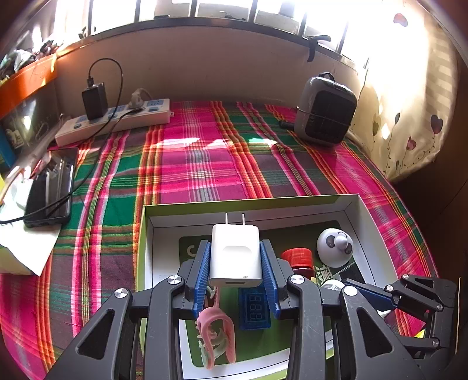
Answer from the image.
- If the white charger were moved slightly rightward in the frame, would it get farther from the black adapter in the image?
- yes
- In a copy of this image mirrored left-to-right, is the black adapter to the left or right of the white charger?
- right
